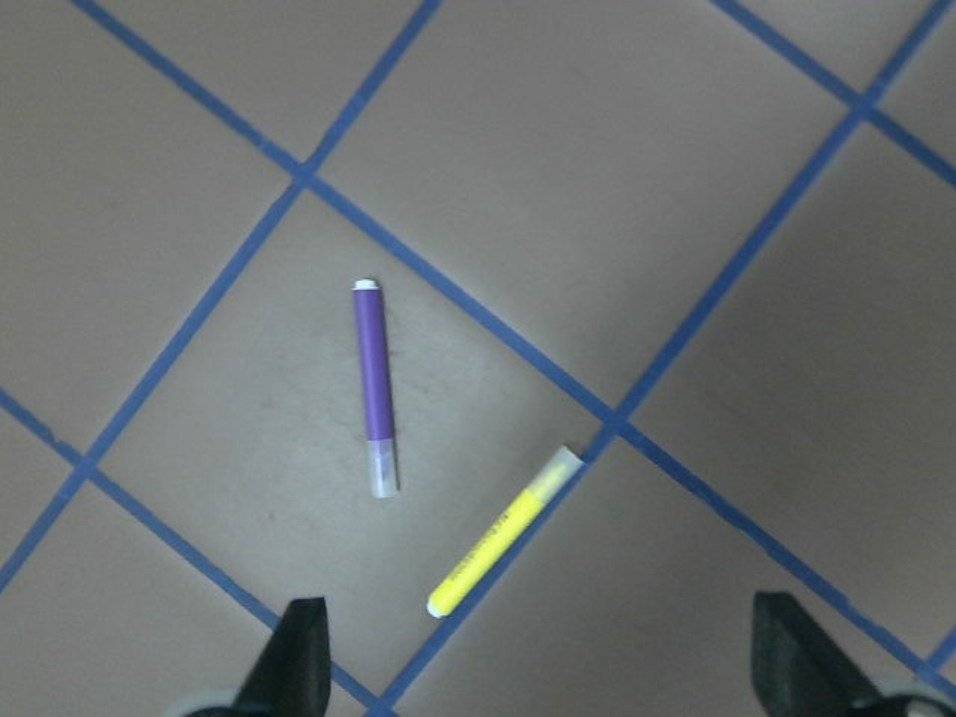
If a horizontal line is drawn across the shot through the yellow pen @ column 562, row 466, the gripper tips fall below it.
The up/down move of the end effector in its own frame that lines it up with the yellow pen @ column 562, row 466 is 3.6 cm down.
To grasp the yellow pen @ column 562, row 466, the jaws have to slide right.
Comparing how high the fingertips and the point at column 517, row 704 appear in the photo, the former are higher.
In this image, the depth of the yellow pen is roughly 42.0 cm.
